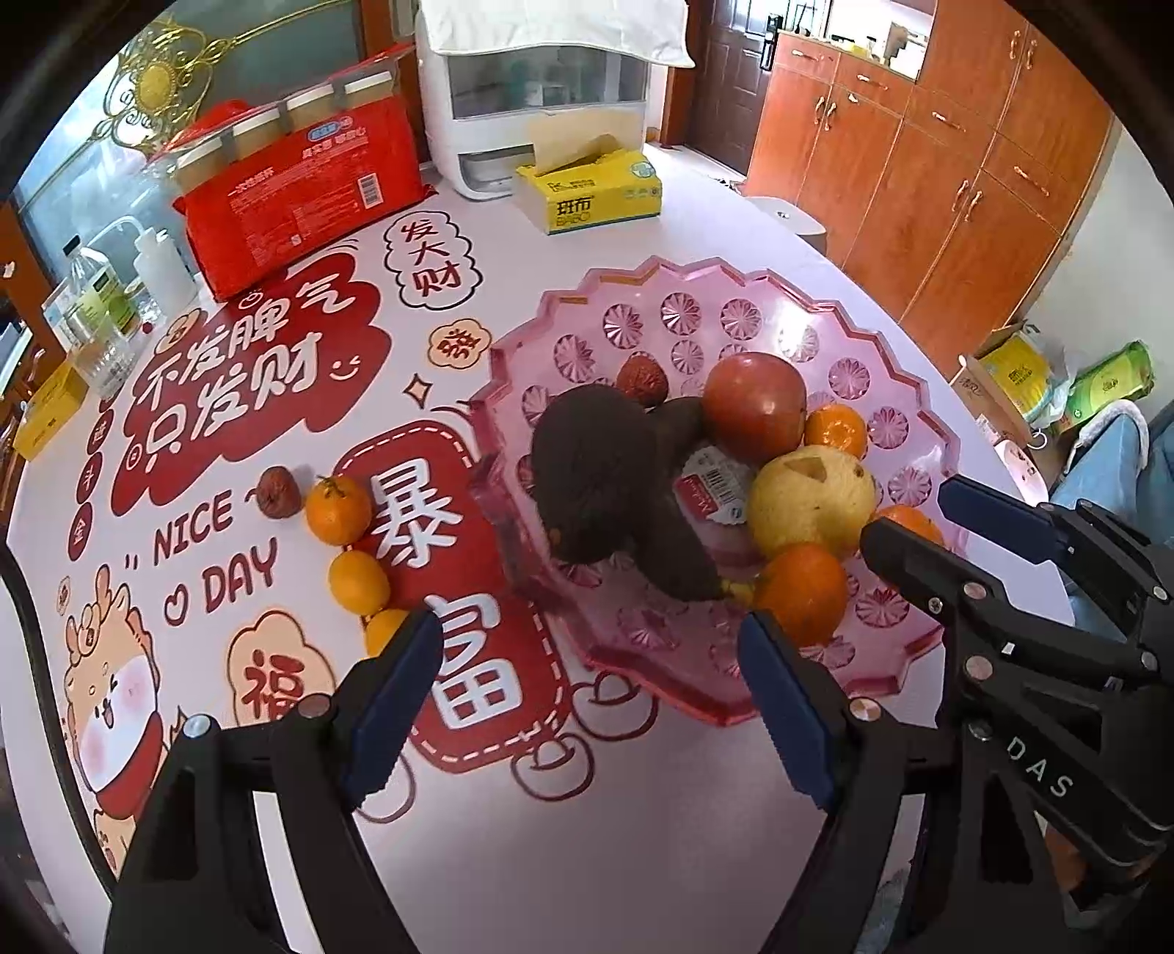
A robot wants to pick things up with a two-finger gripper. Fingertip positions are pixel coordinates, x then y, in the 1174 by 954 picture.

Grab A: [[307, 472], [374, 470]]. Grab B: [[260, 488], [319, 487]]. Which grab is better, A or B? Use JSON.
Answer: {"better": "B", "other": "finger_hits_object"}

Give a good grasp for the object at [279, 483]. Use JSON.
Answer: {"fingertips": [[260, 532], [310, 470]]}

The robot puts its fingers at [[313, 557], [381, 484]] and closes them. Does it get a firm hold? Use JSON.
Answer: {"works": true}

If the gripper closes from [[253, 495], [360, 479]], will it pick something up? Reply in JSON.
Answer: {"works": false, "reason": "slips"}

